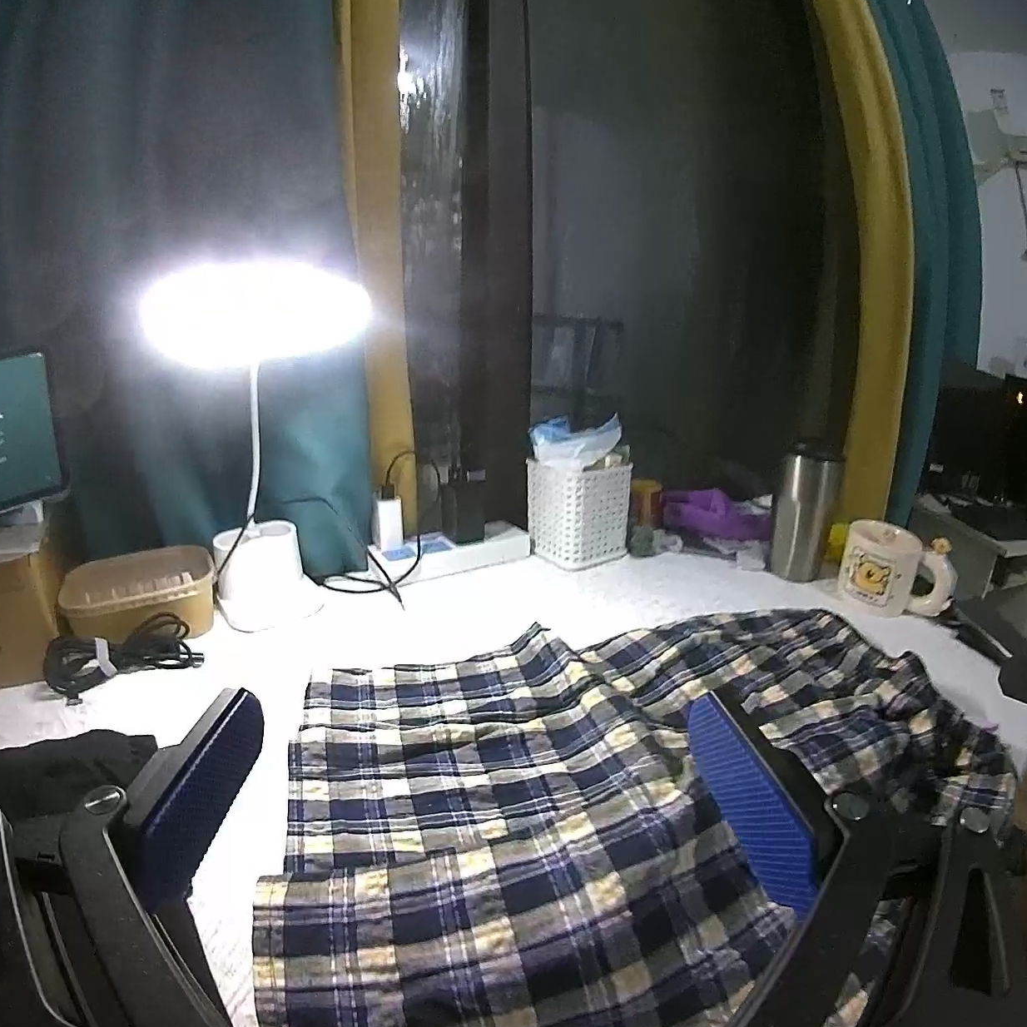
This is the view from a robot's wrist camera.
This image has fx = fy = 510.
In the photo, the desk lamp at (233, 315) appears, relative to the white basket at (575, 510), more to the left.
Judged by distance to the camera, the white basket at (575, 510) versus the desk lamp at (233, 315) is farther.
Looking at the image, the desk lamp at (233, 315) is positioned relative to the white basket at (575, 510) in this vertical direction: up.
